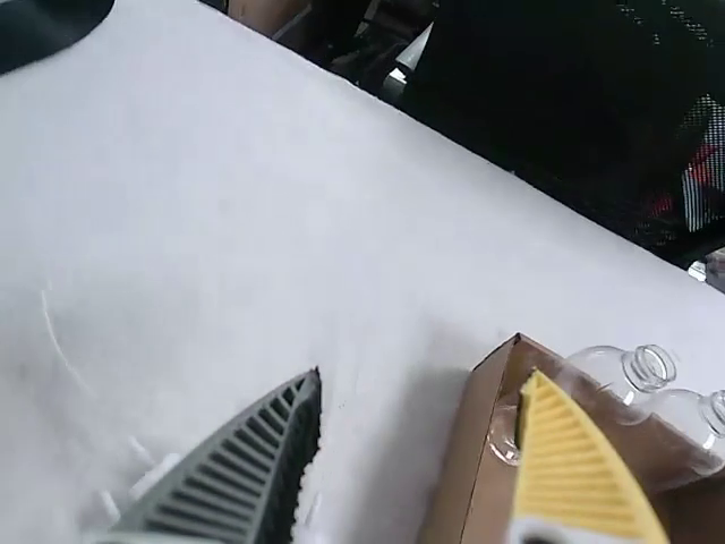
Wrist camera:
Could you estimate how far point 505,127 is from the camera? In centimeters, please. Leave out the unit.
63.6
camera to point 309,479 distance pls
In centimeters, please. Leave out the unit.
25.1
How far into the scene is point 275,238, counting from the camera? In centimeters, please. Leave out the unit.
33.1
